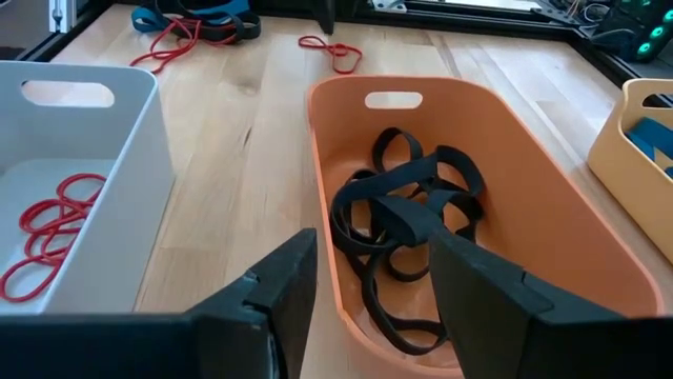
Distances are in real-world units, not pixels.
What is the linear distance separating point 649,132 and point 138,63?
529 millimetres

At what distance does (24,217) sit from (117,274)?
113 mm

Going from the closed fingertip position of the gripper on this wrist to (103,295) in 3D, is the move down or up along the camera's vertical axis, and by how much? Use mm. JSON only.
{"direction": "down", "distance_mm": 31}

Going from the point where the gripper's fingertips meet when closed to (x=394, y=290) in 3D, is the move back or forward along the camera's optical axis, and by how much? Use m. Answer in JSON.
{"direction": "forward", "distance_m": 0.111}

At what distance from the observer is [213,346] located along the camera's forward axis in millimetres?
39

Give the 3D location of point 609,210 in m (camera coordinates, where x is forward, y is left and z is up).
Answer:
(0.295, -0.239, -0.019)

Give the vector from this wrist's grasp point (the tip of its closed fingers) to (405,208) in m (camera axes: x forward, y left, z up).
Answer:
(0.108, -0.034, 0.006)

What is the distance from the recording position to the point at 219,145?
0.304 metres

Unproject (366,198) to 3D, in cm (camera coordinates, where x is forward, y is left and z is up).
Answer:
(24.2, -2.2, -0.7)

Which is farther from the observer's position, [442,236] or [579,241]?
[579,241]

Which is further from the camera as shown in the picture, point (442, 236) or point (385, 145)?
point (385, 145)

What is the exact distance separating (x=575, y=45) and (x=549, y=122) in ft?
0.834

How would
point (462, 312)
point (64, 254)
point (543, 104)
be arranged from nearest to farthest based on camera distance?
point (462, 312)
point (64, 254)
point (543, 104)

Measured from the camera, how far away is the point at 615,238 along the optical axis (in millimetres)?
169

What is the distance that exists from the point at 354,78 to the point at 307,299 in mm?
198

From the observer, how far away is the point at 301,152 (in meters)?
0.308

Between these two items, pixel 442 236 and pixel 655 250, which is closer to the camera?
pixel 442 236

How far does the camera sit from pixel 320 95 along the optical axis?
24.6cm

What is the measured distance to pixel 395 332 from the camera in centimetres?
19.0

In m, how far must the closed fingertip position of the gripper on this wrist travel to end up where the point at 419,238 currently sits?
0.097

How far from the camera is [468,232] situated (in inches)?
9.56

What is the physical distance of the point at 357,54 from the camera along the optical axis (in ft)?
1.490

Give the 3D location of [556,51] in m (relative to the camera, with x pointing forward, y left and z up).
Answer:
(0.525, -0.343, 0.213)

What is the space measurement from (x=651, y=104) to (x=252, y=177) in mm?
381

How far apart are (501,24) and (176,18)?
47.7 cm

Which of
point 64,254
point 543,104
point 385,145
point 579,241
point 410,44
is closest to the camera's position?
point 579,241

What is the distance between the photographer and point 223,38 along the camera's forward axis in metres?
0.436
